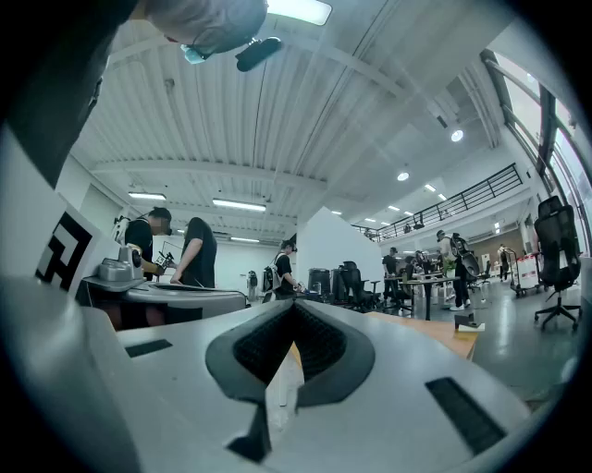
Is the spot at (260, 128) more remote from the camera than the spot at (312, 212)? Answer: No
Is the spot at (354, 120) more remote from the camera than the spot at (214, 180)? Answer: No
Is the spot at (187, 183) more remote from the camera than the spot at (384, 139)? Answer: Yes
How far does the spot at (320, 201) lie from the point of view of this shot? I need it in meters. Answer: 2.96 m
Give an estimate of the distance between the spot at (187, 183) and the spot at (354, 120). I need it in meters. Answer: 3.41 m
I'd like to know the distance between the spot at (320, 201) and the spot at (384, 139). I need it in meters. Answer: 1.75 m
